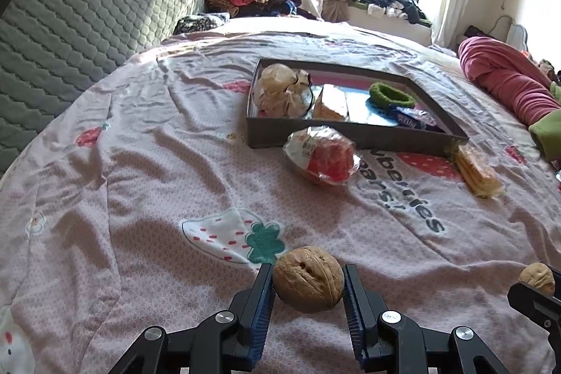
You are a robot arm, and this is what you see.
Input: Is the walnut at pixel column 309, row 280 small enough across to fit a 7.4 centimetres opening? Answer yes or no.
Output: Yes.
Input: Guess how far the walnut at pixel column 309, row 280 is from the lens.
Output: 10.2 centimetres.
